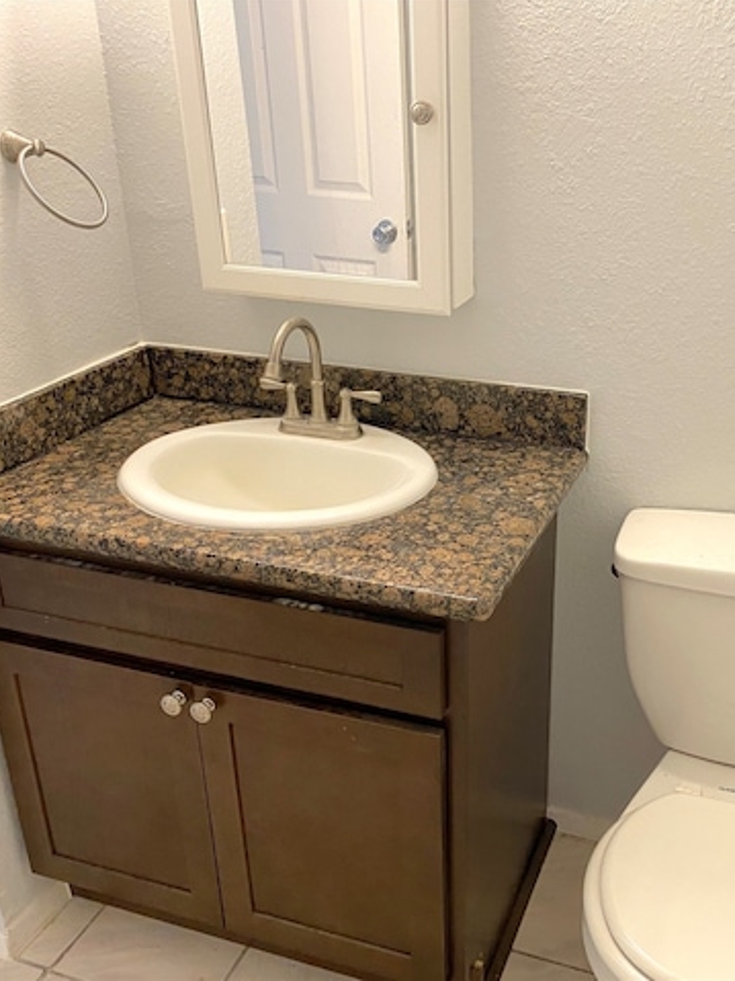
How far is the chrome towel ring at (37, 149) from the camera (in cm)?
140.1
